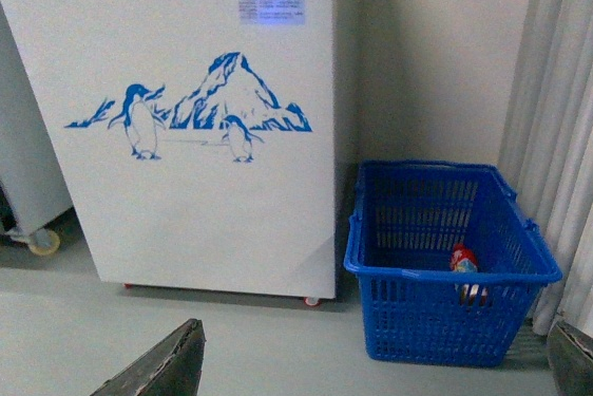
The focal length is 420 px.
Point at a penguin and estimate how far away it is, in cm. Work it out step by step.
Pixel: (139, 119)
Edge pixels: (132, 153), (143, 87)
Size in the image = √((143 − 132)² + (153 − 87)²) = 67 px
Physical size ≈ 12.1 cm
Distance from the camera = focal length × physical size ÷ size in the image = 420 × 12.1 ÷ 67 = 75.9 cm
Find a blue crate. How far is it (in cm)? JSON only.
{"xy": [418, 207], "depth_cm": 106.5}
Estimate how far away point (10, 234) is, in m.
0.949
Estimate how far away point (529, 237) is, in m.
0.729
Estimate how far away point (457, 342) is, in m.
0.772
